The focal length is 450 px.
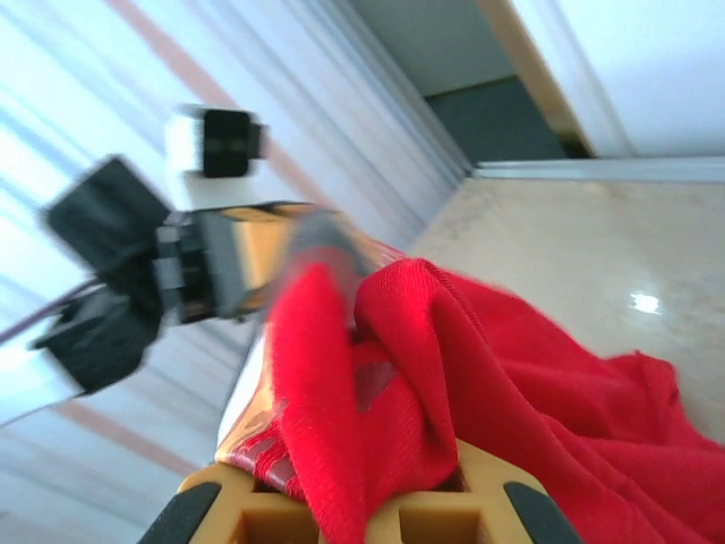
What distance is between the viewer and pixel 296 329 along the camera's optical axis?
2.91 inches

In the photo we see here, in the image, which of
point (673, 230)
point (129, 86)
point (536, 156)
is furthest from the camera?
point (536, 156)

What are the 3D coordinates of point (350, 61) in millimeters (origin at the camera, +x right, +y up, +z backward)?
(-16, 363, -778)

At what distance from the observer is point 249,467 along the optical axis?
67mm

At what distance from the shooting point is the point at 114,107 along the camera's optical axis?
653 mm

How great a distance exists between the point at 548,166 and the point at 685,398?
1.440ft

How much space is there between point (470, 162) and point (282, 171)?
1.236 feet

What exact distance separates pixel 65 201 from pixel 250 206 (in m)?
0.120

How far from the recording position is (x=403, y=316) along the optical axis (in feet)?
0.265

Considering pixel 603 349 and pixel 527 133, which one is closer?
pixel 603 349

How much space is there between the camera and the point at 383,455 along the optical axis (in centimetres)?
6.6

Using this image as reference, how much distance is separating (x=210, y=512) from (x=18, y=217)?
2.452 feet

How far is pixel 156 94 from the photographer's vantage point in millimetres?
672

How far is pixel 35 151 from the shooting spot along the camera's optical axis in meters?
0.624

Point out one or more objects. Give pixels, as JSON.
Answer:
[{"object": "red cloth", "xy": [510, 374]}]

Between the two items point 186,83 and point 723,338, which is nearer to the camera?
point 723,338

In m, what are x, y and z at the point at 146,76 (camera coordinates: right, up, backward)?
(-0.319, 0.288, -0.662)

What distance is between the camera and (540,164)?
728 millimetres
